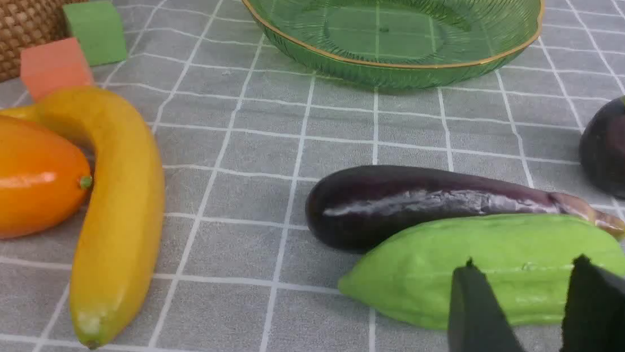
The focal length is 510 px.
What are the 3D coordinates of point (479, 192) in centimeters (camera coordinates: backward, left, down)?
(-24.5, -8.0, 0.8)

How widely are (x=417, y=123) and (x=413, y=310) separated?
0.560 feet

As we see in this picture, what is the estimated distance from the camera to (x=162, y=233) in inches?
10.92

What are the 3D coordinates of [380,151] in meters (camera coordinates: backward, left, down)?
(-0.334, -0.044, -0.016)

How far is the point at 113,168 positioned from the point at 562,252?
0.210 metres

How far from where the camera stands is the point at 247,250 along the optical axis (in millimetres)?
271

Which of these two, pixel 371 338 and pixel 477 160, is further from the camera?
pixel 477 160

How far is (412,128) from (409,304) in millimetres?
163

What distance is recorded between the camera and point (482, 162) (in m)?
0.329

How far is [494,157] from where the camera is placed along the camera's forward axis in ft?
1.091

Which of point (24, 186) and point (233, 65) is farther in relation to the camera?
point (233, 65)

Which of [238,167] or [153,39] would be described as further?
[153,39]

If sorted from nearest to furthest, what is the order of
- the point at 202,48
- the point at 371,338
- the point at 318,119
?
the point at 371,338 < the point at 318,119 < the point at 202,48

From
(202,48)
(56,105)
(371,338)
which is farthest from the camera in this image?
(202,48)

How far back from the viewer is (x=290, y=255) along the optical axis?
0.269 m

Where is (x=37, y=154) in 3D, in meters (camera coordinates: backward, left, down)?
(-0.251, 0.132, -0.010)

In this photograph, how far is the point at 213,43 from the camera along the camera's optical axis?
0.427 metres

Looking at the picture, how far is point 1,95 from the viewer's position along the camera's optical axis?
365mm

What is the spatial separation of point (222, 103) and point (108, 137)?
0.344 feet

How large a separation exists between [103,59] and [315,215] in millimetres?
243

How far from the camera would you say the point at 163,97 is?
14.51 inches

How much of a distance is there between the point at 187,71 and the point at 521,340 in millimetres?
294

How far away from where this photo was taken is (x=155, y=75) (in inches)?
15.32
